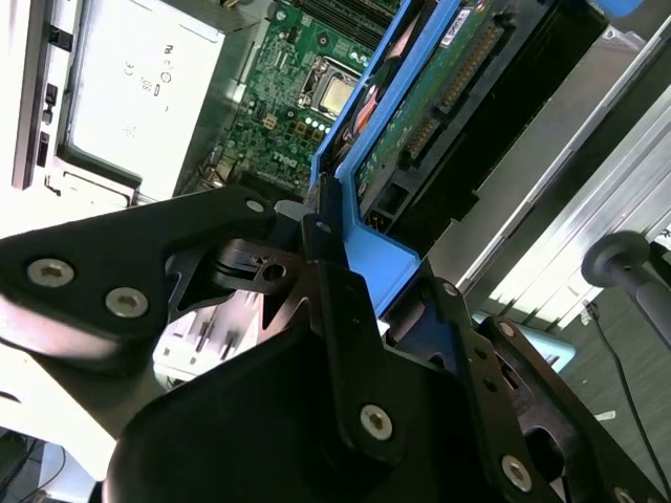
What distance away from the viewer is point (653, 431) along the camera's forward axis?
209.1cm

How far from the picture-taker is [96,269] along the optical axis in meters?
0.070

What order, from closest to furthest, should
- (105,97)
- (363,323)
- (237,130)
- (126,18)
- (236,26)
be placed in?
(363,323) < (126,18) < (105,97) < (236,26) < (237,130)

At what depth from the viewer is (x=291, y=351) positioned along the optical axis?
78mm

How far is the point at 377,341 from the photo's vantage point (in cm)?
8.2

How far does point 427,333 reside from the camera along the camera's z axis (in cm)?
11.4

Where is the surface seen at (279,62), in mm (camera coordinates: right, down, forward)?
(-52, -176, 389)

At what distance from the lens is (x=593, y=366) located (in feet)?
6.067

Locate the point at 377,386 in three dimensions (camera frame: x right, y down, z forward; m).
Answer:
(0.008, 0.024, 0.072)

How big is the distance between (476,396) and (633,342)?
2.145 meters

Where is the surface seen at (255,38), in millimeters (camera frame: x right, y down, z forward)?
(-74, -196, 384)

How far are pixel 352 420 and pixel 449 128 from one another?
8.8cm

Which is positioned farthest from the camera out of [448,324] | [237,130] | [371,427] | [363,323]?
[237,130]

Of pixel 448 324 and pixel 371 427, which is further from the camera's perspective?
pixel 448 324

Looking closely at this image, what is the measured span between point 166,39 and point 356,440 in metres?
0.269

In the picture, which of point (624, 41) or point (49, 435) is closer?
point (49, 435)

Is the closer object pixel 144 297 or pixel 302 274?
pixel 144 297

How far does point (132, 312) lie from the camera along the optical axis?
67 millimetres

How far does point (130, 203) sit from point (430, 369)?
275 millimetres

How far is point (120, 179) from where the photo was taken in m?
0.297

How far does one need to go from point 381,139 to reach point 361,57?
0.273 meters

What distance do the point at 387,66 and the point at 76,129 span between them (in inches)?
8.60

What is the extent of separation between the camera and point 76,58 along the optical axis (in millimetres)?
256
